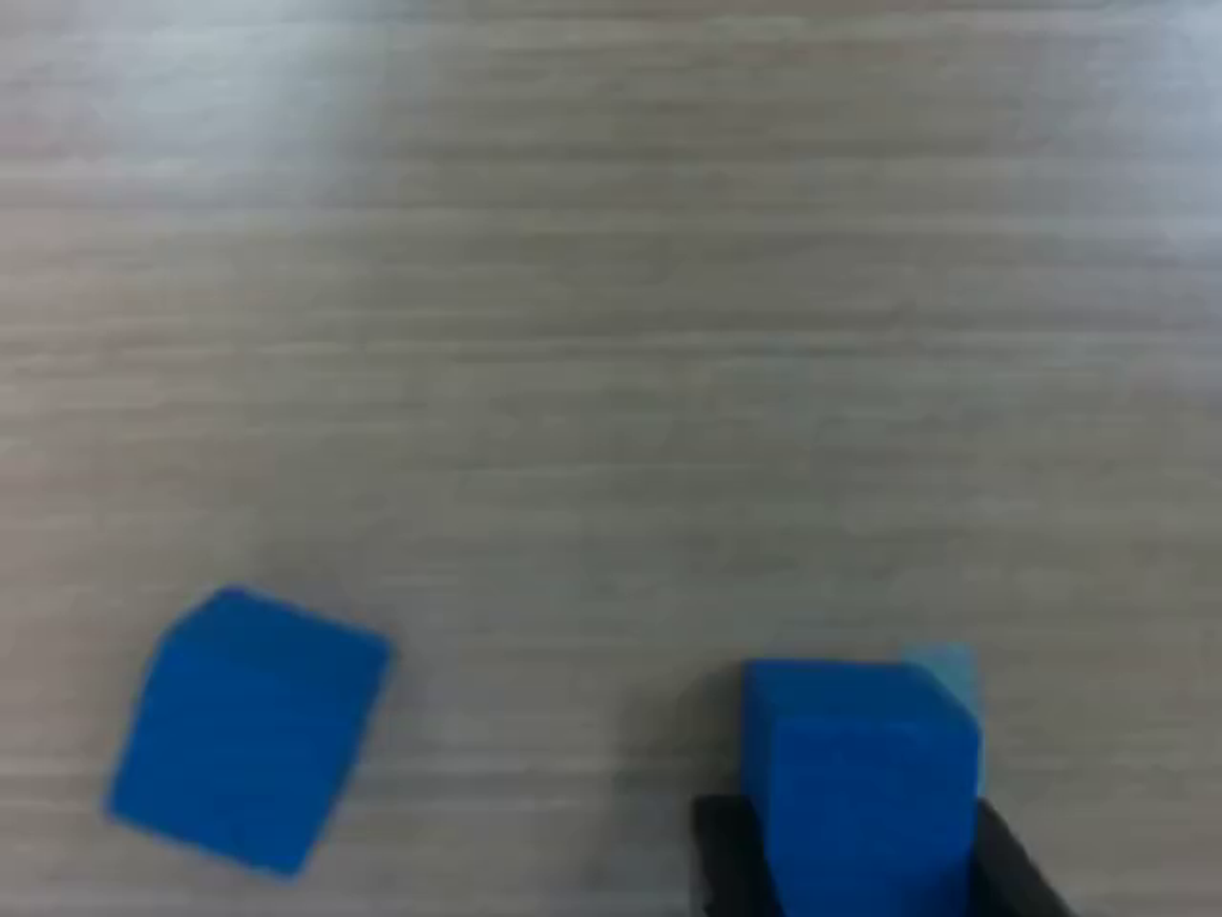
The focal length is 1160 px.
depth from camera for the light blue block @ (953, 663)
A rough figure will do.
~17 cm.
